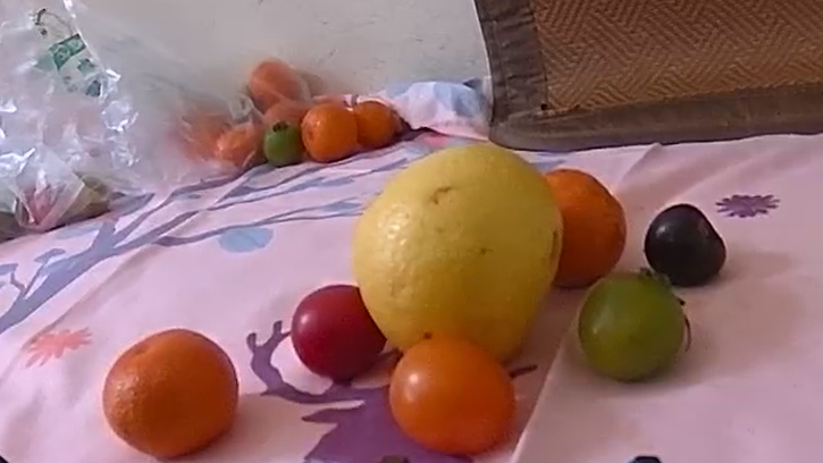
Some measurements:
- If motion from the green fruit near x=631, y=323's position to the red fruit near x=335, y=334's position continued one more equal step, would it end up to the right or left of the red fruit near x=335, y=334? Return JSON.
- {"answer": "left"}
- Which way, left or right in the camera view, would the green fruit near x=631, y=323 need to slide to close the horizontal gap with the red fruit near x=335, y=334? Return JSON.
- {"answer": "left"}
